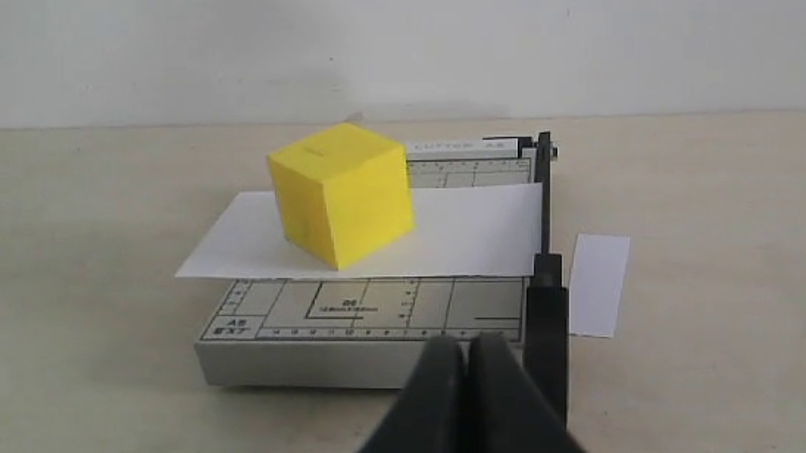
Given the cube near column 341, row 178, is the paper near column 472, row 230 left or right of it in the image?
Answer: Right
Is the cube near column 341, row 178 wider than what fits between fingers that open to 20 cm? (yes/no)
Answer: No
